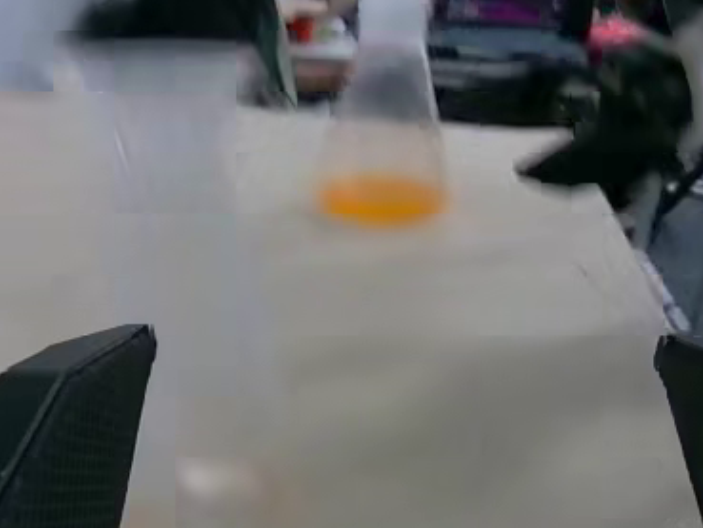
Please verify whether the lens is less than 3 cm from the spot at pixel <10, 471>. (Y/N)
N
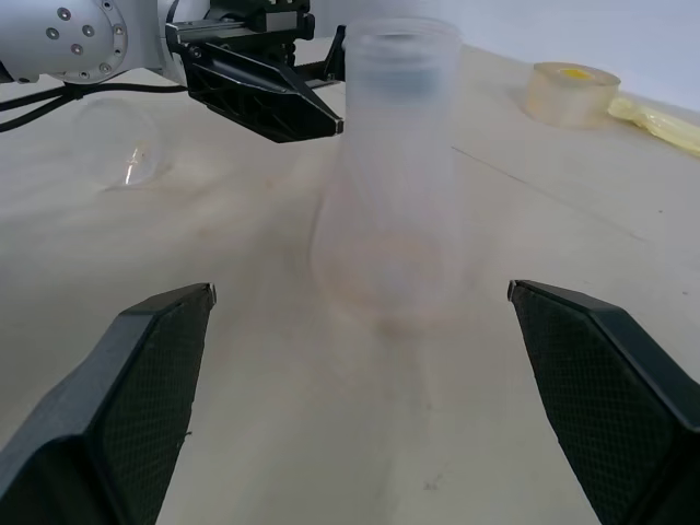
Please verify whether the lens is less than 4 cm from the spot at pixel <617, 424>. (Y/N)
N
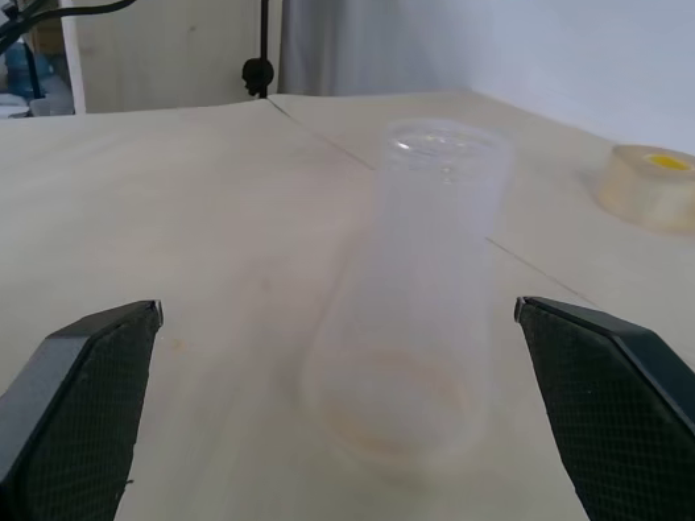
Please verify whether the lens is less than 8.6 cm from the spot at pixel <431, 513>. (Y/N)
N
